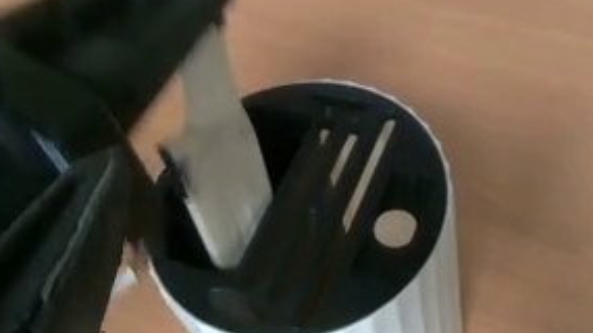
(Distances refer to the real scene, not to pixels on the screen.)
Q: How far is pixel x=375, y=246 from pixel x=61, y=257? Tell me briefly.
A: The estimated distance from pixel x=61, y=257 to pixel x=375, y=246 is 22.0cm.
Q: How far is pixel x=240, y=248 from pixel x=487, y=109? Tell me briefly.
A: The estimated distance from pixel x=487, y=109 to pixel x=240, y=248 is 32.6cm.
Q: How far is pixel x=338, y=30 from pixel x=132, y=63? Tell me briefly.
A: The estimated distance from pixel x=132, y=63 to pixel x=338, y=30 is 47.0cm.
